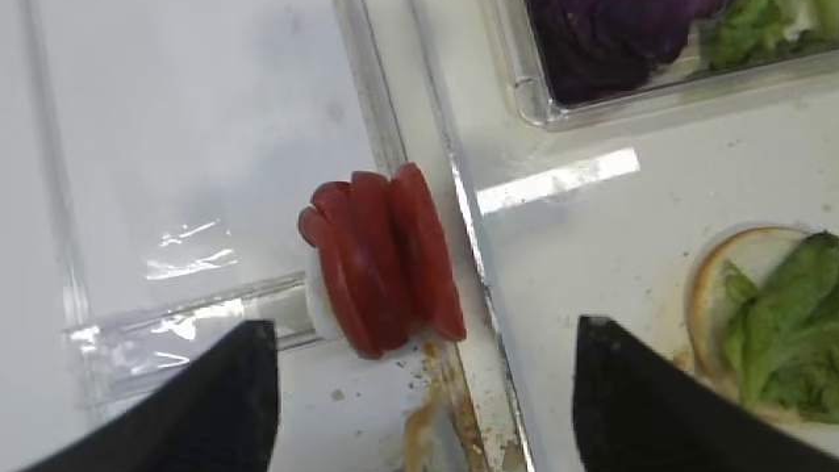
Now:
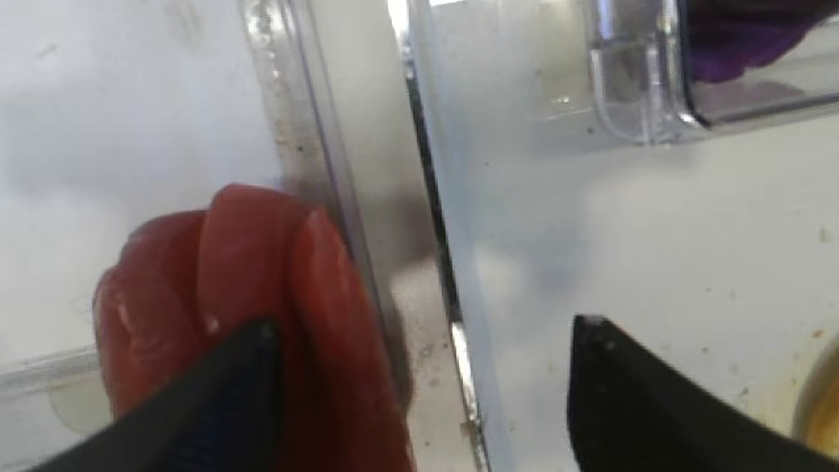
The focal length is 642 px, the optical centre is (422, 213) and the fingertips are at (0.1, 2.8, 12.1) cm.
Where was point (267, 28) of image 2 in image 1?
[372, 109]
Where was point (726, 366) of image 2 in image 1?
[633, 276]
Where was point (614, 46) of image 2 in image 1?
[523, 84]
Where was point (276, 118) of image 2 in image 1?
[377, 152]
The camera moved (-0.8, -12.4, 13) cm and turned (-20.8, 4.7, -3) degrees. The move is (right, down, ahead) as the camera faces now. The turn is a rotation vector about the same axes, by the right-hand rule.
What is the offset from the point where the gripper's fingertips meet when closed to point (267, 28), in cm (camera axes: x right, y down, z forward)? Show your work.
In image 1: (372, 109)
Lens distortion: small
With the camera's turn undone = (372, 109) rotated by (20.8, -4.7, 3) degrees = (320, -165)
Parallax in y = -165 − 28 = -193 px
Pixels from centre = -165 − 213 = -378 px
Depth = (focal length × move down − pixels from centre × move ahead) / parallax = (642 × (-12.4) − (-378) × 13) / (-193) = (-7960.8 − (-4914)) / (-193) = -3046.8 / (-193) = 15.8 cm
Right of the camera = (x − centre x) × depth / focal length = (267 − 422) × 15.8 / 642 = -3.8 cm
Down from the camera = (y − centre y) × depth / focal length = (28 − 213) × 15.8 / 642 = -4.6 cm
Offset = (right, down, depth) − fingertips = (-3.8, -4.6, 15.8) − (0.1, 2.8, 12.1) = (-3.9, -7.4, 3.7) cm
If I closed now, would that point be between the fingertips? no
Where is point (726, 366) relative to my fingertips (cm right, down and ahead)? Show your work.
In image 1: (633, 276)
Lens distortion: small
With the camera's turn undone = (633, 276) rotated by (20.8, -4.7, 3) degrees = (583, 50)
Parallax in y = 50 − 366 = -316 px
Pixels from centre = 50 − 213 = -163 px
Depth = (focal length × move down − pixels from centre × move ahead) / parallax = (642 × (-12.4) − (-163) × 13) / (-316) = (-7960.8 − (-2119)) / (-316) = -5841.8 / (-316) = 18.5 cm
Right of the camera = (x − centre x) × depth / focal length = (726 − 422) × 18.5 / 642 = 8.8 cm
Down from the camera = (y − centre y) × depth / focal length = (366 − 213) × 18.5 / 642 = 4.4 cm
Offset = (right, down, depth) − fingertips = (8.8, 4.4, 18.5) − (0.1, 2.8, 12.1) = (8.7, 1.6, 6.4) cm
If I closed now, would that point be between the fingertips? no
